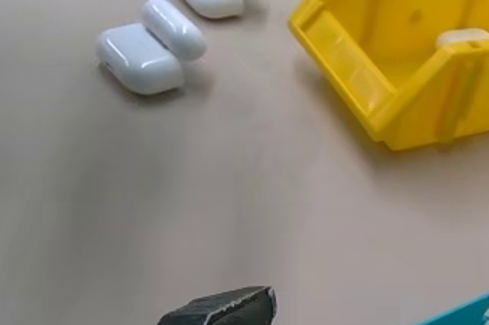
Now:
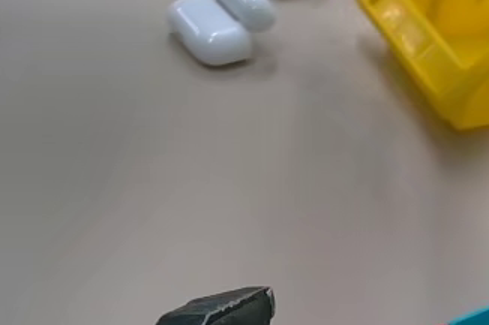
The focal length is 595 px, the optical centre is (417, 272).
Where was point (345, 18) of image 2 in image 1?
[281, 44]
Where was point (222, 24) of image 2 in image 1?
[153, 53]
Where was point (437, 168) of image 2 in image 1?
[371, 189]
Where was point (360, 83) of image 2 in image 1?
[295, 107]
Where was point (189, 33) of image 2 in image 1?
[118, 63]
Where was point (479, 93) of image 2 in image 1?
[409, 115]
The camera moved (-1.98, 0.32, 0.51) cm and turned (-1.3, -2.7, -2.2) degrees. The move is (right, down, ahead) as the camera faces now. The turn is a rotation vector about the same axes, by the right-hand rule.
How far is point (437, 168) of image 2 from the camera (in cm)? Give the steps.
Same point in image 1: (371, 189)
Lens distortion: small
Corrected for the turn = (371, 189) rotated by (1.3, 2.7, 2.2) degrees = (402, 174)
Shift in x = 402 - 437 = -35 px
Pixels from centre = 402 - 417 = -15 px
Depth = (focal length · move right - pixels from centre · move ahead) / shift = (595 · (-1.98) - (-15) · 0.51) / (-35) = (-1178.1 - (-7.65)) / (-35) = -1170.45 / (-35) = 33.4 cm
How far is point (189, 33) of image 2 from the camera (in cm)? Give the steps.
Same point in image 1: (118, 63)
Lens distortion: small
Corrected for the turn = (118, 63) rotated by (1.3, 2.7, 2.2) degrees = (158, 42)
Shift in x = 158 - 189 = -31 px
Pixels from centre = 158 - 417 = -259 px
Depth = (focal length · move right - pixels from centre · move ahead) / shift = (595 · (-1.98) - (-259) · 0.51) / (-31) = (-1178.1 - (-132.09)) / (-31) = -1046.01 / (-31) = 33.7 cm
